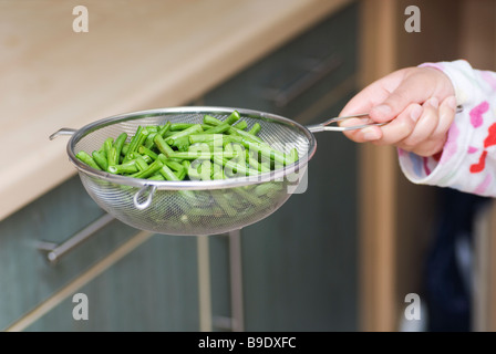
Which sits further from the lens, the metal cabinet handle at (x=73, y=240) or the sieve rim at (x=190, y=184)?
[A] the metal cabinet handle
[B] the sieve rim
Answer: A
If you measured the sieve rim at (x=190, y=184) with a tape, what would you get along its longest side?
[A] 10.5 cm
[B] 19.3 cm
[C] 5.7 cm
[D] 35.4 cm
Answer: B
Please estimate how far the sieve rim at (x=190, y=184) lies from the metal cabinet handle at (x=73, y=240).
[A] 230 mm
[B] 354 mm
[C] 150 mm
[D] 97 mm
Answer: A
